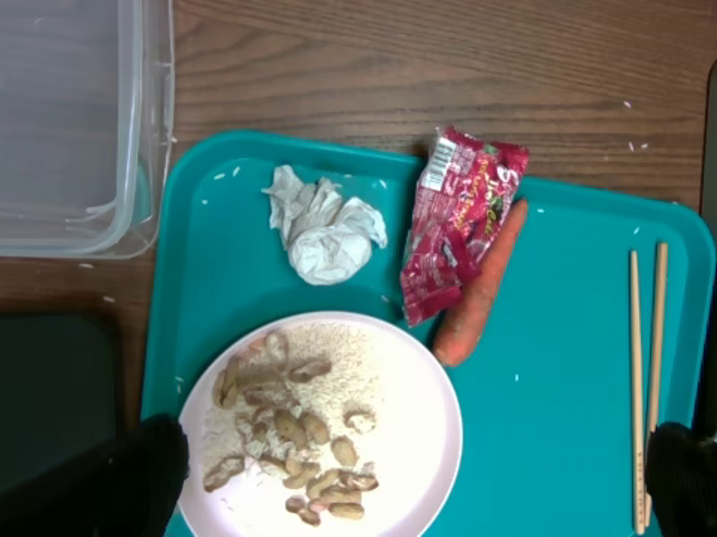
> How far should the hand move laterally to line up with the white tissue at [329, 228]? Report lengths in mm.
left by 54mm
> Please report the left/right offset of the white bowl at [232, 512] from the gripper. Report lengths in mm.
left by 121mm
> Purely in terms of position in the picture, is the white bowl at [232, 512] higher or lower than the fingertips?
lower
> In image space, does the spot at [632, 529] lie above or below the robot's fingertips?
below
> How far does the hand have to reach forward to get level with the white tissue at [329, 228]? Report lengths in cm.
20.7cm
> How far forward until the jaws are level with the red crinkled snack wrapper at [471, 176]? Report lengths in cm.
24.1cm
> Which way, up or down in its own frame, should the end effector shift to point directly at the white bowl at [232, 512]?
down
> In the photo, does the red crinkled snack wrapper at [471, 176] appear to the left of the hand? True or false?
false
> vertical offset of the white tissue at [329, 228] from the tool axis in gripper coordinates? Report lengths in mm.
down by 36mm
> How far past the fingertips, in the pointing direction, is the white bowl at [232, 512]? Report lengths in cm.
14.3cm
